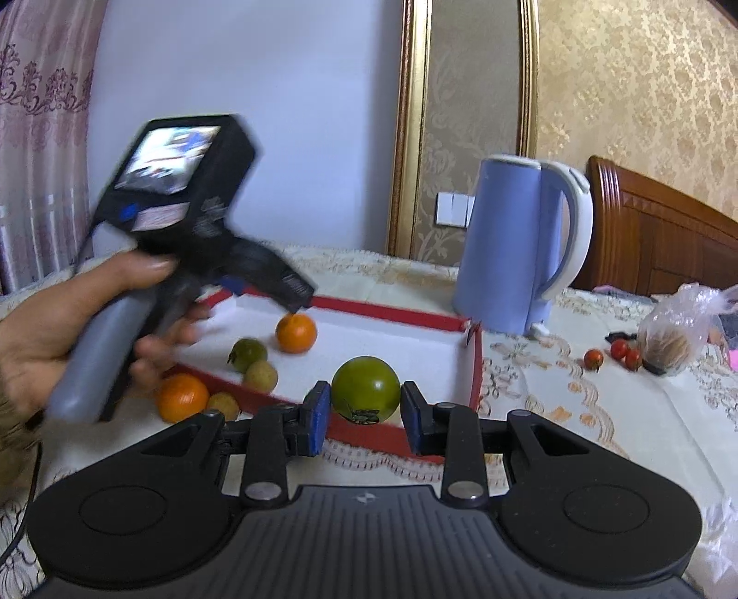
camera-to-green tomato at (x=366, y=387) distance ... 13.4 cm
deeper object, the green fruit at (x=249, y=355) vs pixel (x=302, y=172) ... Pixel (x=302, y=172)
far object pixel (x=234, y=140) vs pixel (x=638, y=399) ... Pixel (x=638, y=399)
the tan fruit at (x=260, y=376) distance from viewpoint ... 27.7 cm
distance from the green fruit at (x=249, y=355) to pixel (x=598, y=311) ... 57.7 cm
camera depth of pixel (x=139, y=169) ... 16.3 cm
